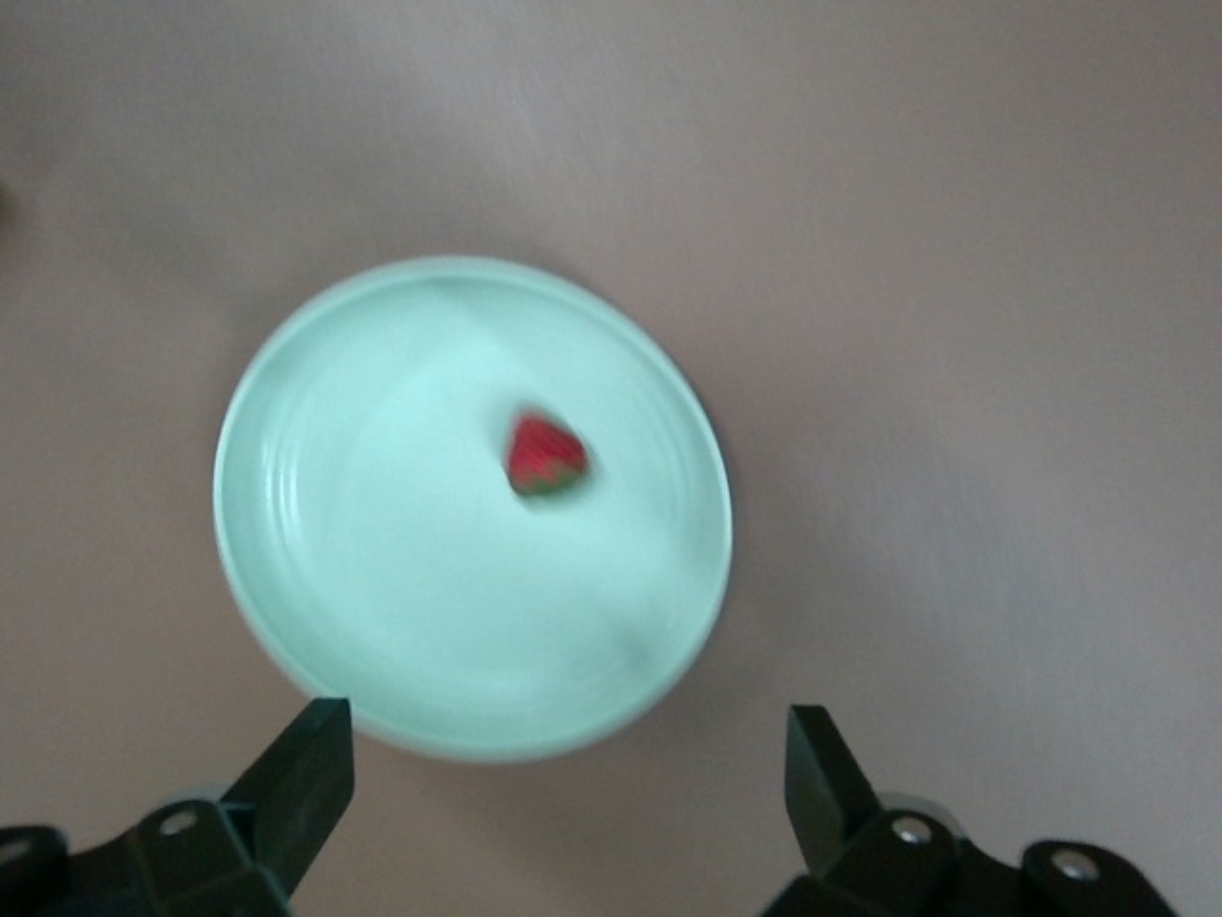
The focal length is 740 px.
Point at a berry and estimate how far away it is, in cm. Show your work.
Location: (547, 453)
Endpoints: (506, 454), (587, 454)
Span in the image = 587 - 506 = 81 px
Actual span ≈ 3.1 cm
Depth = focal length · actual span / span in the image = 740 · 3.1 / 81 = 28.3 cm
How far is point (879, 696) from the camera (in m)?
0.321
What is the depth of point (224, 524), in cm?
28.1
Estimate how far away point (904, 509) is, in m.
0.297
